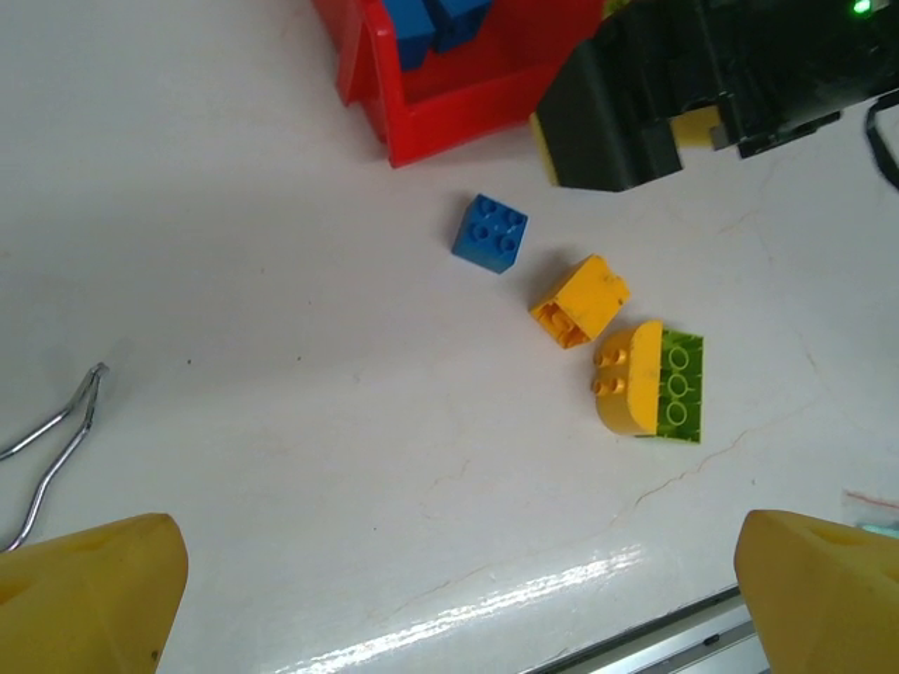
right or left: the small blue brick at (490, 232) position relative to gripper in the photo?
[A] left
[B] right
[B] right
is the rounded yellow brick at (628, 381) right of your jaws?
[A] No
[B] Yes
[B] Yes
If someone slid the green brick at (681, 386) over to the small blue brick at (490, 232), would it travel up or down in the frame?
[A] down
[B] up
[B] up
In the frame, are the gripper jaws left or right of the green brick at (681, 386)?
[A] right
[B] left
[B] left
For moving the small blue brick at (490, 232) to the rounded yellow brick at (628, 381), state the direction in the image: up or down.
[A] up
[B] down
[B] down
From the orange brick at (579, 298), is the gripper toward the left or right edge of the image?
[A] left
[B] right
[A] left
